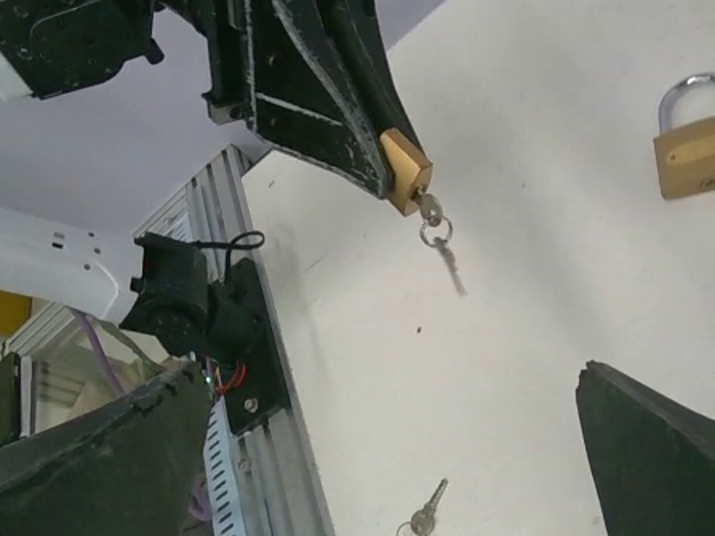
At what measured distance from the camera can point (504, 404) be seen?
444 millimetres

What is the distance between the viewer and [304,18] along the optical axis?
0.264 metres

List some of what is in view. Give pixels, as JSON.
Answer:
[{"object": "key", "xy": [431, 216]}]

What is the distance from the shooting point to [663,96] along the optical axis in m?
0.475

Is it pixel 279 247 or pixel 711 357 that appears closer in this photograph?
pixel 711 357

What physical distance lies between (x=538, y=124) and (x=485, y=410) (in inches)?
10.10

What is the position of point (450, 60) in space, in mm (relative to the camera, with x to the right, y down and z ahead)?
(97, -216, 653)

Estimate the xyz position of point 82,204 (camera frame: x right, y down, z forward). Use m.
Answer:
(-0.362, -0.083, 0.853)

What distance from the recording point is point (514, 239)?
50.2cm

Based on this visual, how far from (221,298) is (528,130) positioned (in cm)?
32.7

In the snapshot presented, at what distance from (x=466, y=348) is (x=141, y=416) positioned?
39.6 centimetres

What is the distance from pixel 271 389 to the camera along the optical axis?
587 millimetres

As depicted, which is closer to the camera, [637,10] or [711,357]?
[711,357]

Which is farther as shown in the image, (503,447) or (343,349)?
(343,349)

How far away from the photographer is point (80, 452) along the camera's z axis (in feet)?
0.302

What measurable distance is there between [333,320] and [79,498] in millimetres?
499

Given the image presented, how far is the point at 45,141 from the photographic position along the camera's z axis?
0.778 metres

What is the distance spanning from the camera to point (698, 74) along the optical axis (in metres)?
0.465
